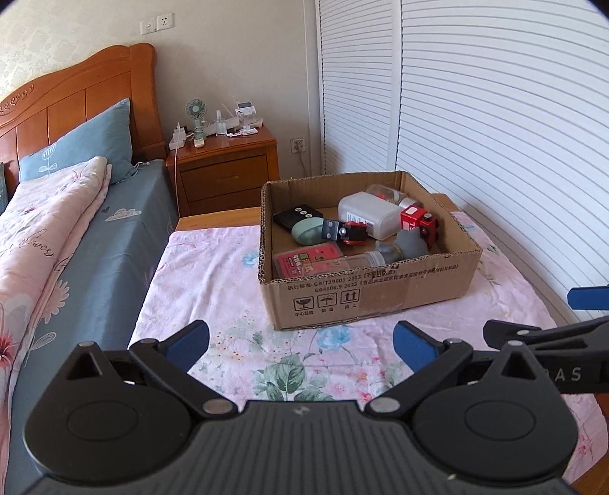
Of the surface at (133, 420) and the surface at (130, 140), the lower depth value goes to the surface at (133, 420).
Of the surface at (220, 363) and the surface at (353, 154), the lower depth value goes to the surface at (220, 363).
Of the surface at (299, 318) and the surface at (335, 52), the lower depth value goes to the surface at (299, 318).
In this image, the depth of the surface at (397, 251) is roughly 13 in.
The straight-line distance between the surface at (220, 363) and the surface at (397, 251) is 9 in.
